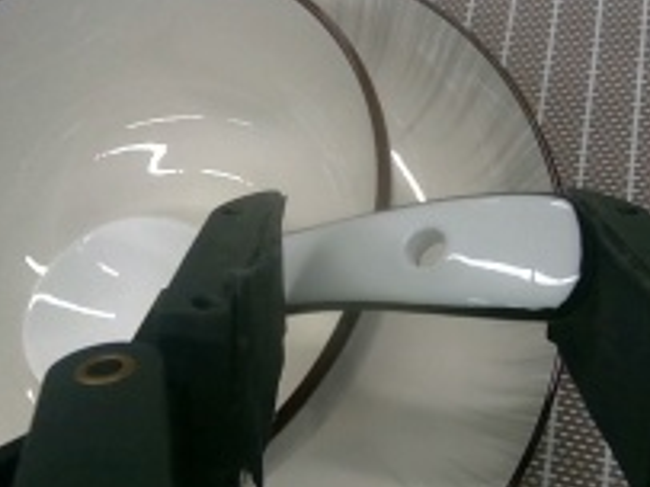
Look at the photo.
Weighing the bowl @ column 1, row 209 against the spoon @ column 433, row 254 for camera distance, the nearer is the spoon.
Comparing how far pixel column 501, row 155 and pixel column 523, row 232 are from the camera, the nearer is pixel column 523, row 232.
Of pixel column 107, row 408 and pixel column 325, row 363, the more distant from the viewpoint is pixel column 325, row 363.
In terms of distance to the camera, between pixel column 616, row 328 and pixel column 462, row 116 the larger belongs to pixel column 462, row 116.
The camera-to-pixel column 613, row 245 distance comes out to 8.2 cm.
